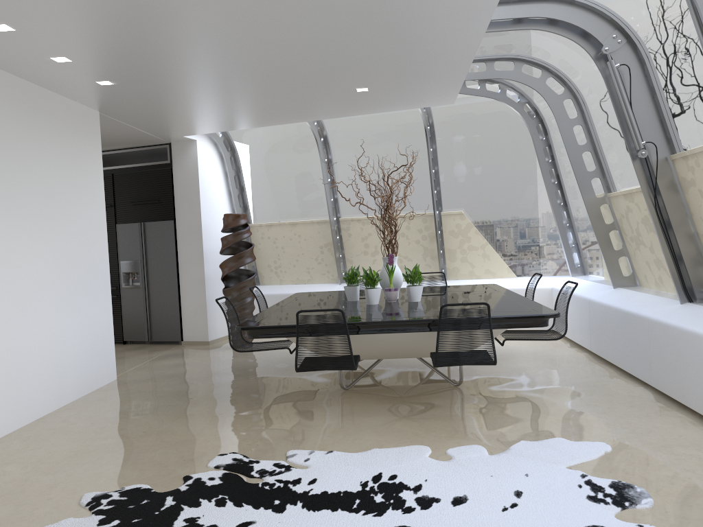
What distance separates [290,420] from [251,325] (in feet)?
2.63

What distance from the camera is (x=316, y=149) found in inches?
354

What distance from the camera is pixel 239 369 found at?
22.4ft

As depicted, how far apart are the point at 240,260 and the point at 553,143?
436 cm

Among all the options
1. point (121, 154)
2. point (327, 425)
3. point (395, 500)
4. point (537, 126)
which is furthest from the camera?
point (121, 154)

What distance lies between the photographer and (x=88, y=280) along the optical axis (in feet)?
20.1

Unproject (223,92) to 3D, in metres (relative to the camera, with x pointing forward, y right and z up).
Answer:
(5.99, -1.26, 1.69)

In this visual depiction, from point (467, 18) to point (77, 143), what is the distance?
399 cm

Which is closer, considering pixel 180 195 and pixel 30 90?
pixel 30 90

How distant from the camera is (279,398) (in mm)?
5455

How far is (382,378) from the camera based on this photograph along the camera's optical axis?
237 inches

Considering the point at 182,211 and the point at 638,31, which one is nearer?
the point at 638,31

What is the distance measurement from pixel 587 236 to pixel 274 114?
4.23 meters

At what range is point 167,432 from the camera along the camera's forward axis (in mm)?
4601

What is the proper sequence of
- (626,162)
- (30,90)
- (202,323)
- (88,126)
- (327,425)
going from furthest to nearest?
(202,323) > (88,126) > (626,162) > (30,90) > (327,425)

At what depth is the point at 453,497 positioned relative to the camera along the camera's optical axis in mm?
3173

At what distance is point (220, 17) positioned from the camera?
4.04 m

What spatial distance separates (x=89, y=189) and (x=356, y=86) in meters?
2.92

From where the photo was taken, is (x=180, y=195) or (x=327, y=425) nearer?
(x=327, y=425)

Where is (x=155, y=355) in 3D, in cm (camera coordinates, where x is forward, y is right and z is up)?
(800, -258, -121)

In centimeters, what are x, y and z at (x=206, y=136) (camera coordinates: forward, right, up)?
(878, -209, 184)

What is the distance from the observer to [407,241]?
354 inches

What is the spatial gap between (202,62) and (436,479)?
145 inches
